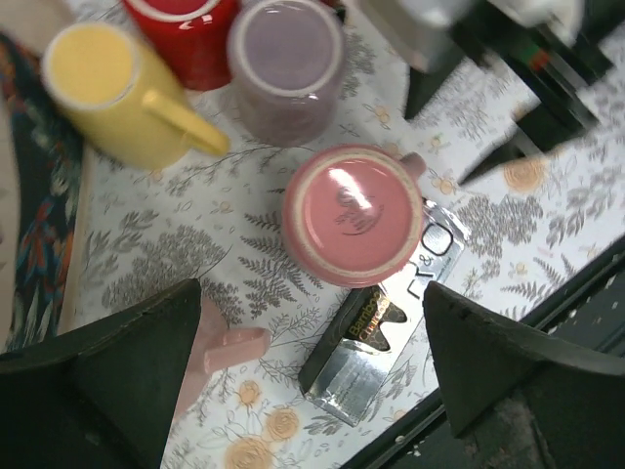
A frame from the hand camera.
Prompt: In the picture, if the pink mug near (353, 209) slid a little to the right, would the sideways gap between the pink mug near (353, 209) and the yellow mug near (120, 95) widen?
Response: Yes.

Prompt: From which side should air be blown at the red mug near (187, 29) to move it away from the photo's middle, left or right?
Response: Right.

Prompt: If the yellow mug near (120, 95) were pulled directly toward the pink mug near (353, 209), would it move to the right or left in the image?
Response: Right.

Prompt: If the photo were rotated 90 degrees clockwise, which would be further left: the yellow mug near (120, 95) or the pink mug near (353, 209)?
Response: The pink mug.

